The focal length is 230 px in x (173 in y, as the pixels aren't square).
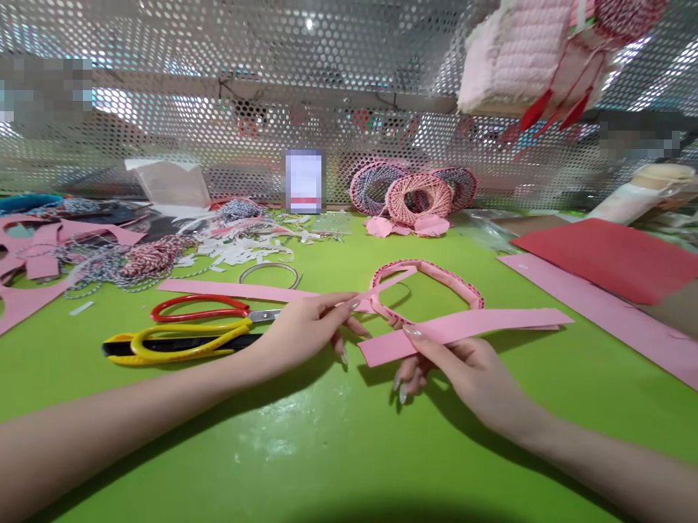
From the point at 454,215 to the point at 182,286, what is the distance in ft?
1.90

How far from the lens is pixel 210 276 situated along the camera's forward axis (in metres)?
0.32

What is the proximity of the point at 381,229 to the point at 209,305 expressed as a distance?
13.78 inches

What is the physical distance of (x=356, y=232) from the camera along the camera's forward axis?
0.47 meters

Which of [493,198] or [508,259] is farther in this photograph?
[493,198]

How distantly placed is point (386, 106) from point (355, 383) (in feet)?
1.76

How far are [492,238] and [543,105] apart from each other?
0.917ft

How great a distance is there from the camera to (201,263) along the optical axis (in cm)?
34.0

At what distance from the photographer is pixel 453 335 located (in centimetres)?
20.2

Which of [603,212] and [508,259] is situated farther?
[603,212]

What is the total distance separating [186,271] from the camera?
321 millimetres

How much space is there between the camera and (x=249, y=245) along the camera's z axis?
0.39 meters

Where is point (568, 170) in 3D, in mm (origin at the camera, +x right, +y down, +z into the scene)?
(630, -350, 711)

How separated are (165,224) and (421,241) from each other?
510 millimetres

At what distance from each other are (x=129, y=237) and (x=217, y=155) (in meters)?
0.34

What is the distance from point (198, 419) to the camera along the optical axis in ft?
0.54

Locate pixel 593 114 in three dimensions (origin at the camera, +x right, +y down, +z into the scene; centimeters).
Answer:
(43.8, -35.3, 44.4)

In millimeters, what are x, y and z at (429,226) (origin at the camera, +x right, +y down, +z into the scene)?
(162, -95, 483)

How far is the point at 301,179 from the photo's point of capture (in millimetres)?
503

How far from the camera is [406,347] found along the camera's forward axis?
20.6cm
